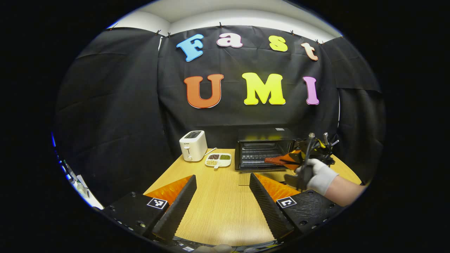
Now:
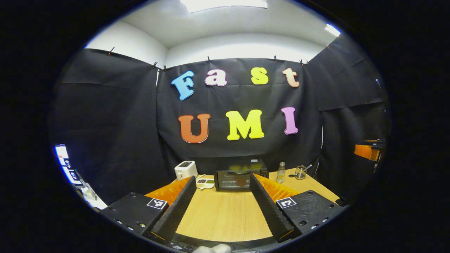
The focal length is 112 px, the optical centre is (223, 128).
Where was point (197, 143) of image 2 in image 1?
[206, 109]
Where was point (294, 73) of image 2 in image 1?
[312, 48]
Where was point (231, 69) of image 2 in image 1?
[246, 33]
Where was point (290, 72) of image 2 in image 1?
[308, 46]
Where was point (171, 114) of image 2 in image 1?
[175, 76]
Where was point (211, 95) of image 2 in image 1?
[224, 55]
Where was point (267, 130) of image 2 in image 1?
[288, 97]
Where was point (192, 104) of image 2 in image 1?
[201, 64]
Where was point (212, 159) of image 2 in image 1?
[225, 128]
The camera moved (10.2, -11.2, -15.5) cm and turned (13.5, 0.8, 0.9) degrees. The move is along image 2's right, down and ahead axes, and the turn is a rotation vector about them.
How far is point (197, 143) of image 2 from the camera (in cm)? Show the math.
Match in image 1: (206, 109)
Lens distortion: small
Without the rotation = (206, 109) rotated by (-13.5, -0.8, -0.9) degrees = (205, 136)
Disparity in x = 205 − 197 = 8 px, too small to triangulate
Estimated depth ≈ 97.6 cm
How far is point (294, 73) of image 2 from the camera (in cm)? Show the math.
Match in image 1: (312, 48)
Lens distortion: too large to triangulate
Estimated depth ≈ 89.0 cm
